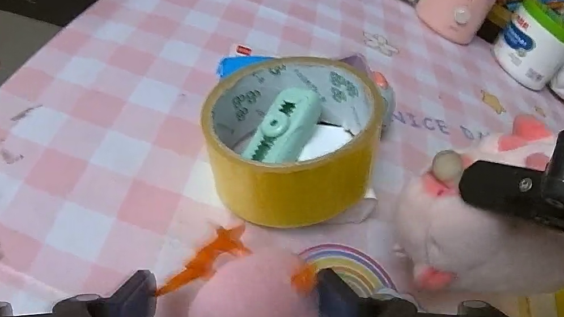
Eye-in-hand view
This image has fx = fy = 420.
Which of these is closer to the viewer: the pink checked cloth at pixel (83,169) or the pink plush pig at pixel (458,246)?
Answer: I'd say the pink plush pig.
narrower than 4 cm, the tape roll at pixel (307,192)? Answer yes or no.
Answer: no
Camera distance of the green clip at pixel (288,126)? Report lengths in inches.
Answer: The green clip at pixel (288,126) sits about 8.4 in away.
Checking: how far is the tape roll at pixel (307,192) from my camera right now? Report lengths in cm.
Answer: It's about 18.5 cm away.
